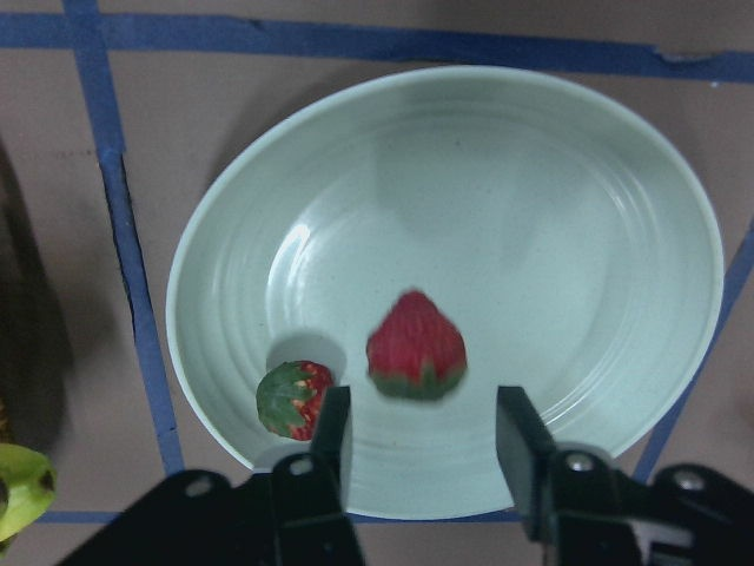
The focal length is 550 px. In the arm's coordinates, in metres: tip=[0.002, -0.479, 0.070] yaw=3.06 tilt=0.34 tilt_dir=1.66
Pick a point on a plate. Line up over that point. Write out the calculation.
Plate: pixel (509, 193)
Going straight down, the gripper lands at: (409, 301)
Offset right in the picture ≈ 0.035 m
Offset up in the picture ≈ 0.042 m
Picture right, in the arm's axes = (cos(yaw), sin(yaw)) = (cos(3.06), sin(3.06)) = (-0.997, 0.082)
Picture up, in the arm's axes = (-sin(yaw), cos(yaw)) = (-0.082, -0.997)
Move = offset right × picture right + offset up × picture up = 0.035 × (-0.997, 0.082) + 0.042 × (-0.082, -0.997) = (-0.038, -0.039) m
Target = tip + move = (0.002, -0.479) + (-0.038, -0.039) = (-0.036, -0.518) m
Distance to move = √((-0.038)² + (-0.039)²) = 0.054 m
Already lined up (within 0.02 m)? 0.054 ≥ 0.02, so no
